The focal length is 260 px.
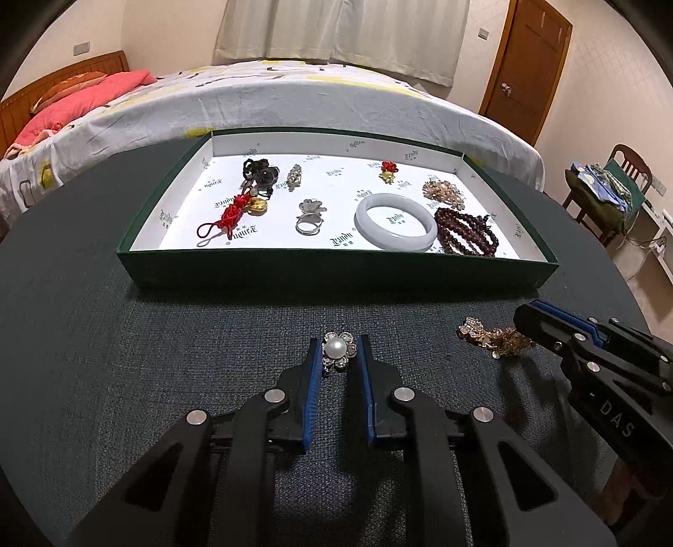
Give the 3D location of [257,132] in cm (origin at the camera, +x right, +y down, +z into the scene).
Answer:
(-9.6, -17.3, 25.4)

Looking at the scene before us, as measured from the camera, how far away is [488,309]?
0.168 m

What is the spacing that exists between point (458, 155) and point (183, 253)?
34.2cm

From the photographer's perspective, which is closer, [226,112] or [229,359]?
[229,359]

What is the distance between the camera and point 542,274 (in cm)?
17.0

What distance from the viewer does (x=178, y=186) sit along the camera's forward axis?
0.185 metres

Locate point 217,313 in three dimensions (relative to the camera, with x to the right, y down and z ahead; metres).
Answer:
(-0.071, 0.018, 0.136)

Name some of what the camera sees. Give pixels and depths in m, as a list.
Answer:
- bed (294, 97): 0.381 m
- desk (125, 358): 0.106 m
- green tray (336, 269): 0.139 m

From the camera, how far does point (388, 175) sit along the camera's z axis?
0.857 ft

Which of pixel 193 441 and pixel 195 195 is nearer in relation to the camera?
pixel 193 441

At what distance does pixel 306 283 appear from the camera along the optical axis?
0.147 metres

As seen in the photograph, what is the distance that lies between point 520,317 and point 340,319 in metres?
0.110

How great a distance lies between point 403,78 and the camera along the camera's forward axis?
136.4cm

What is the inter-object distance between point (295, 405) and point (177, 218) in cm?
18.7

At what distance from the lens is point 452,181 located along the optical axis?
0.297 m

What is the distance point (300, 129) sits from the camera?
0.260 m

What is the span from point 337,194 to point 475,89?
2.187 m

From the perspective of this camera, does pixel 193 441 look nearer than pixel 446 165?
Yes
